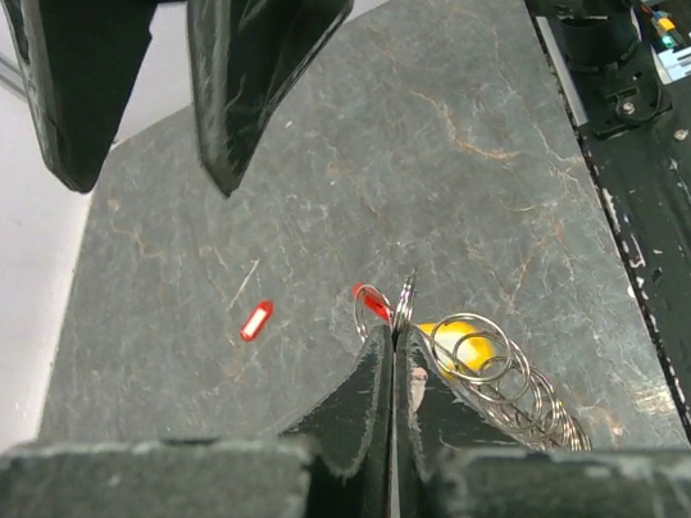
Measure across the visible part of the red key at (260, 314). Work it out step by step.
Physical size ≈ 5.0 cm
Edges: (243, 340), (270, 300)
Size in the image = √((270 - 243)² + (340 - 300)²) = 48 px
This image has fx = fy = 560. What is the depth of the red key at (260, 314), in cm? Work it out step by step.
Distance = focal length × physical size / size in the image = 560 × 5.0 / 48 = 58.3 cm
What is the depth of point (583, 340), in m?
0.435
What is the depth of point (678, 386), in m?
0.392
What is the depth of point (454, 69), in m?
0.634
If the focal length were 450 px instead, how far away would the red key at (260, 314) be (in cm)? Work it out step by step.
Distance = focal length × physical size / size in the image = 450 × 5.0 / 48 = 46.9 cm
